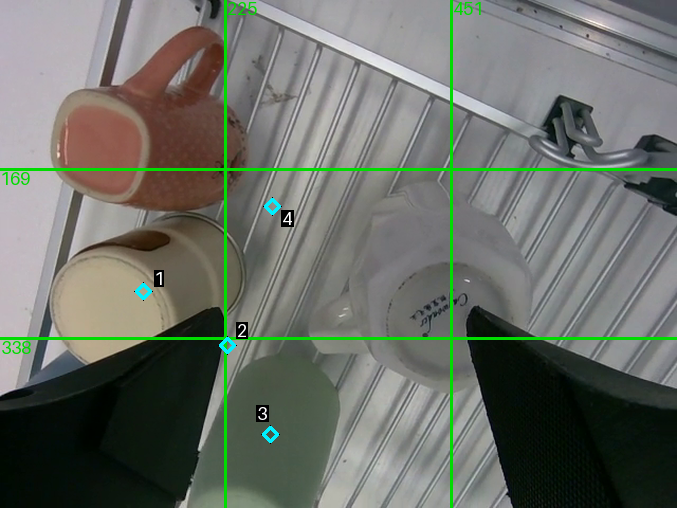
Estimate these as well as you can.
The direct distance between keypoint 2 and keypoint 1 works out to 16.0 centimeters.
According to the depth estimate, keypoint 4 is 30.8 centimeters from the camera.
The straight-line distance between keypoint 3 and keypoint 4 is 16.0 centimeters.
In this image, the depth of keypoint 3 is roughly 21.8 centimeters.
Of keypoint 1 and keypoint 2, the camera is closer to keypoint 1.
